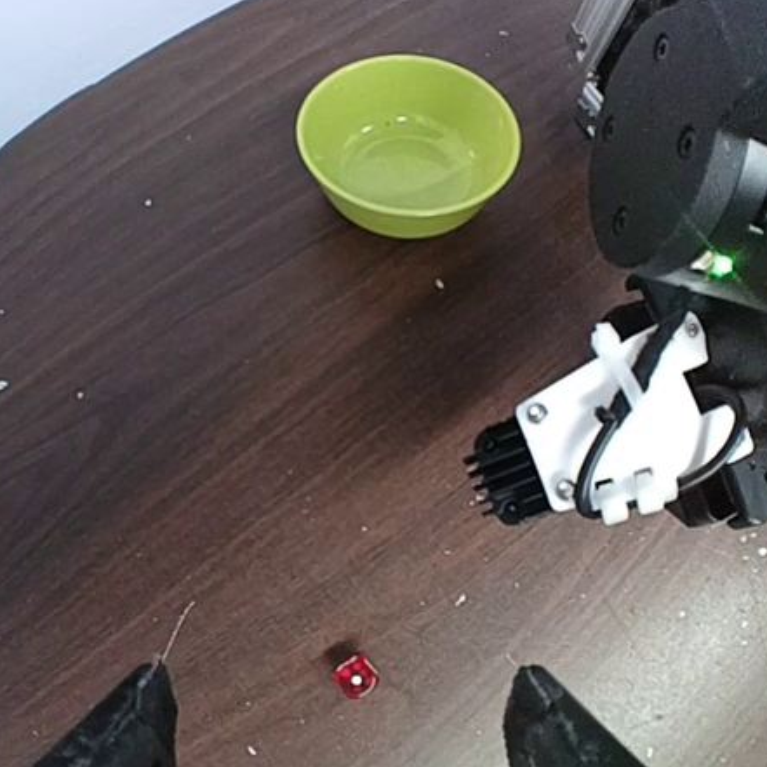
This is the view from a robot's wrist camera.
Input: Let me know the depth of the red die @ x=353, y=675. Report lengths in m. A rough figure will do. Just the number.
Output: 0.24
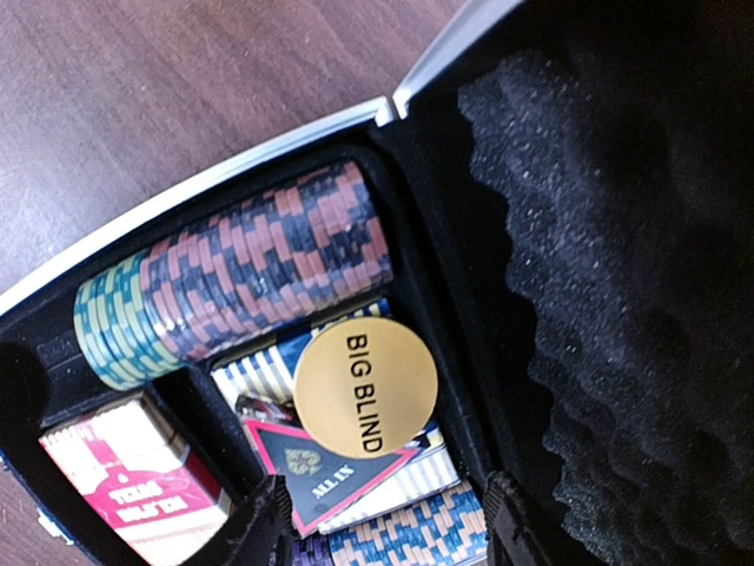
Input: Let me know the depth of the round gold BIG BLIND button @ x=366, y=387. Report lengths in m. A rough figure will do. Just the number.
Output: 0.12
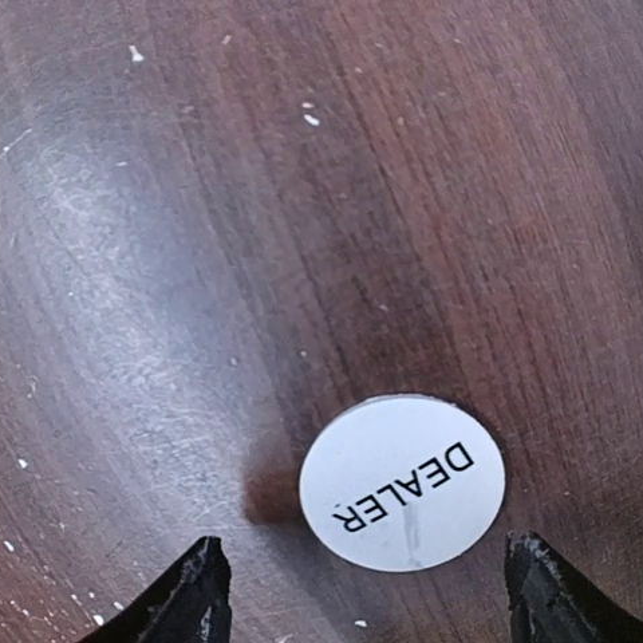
Input: Let me know the depth of the white round DEALER button @ x=401, y=482. Report lengths in m. A rough figure will do. Just the number.
Output: 0.10
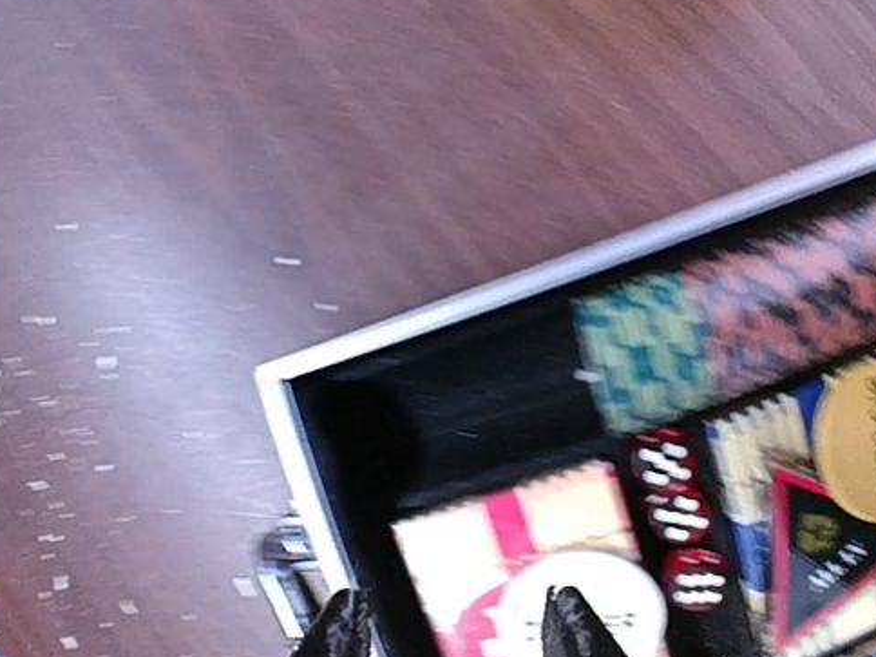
Input: Let me know the depth of the red triangle. Report lengths in m. A rough figure will do. Just the number.
Output: 0.14
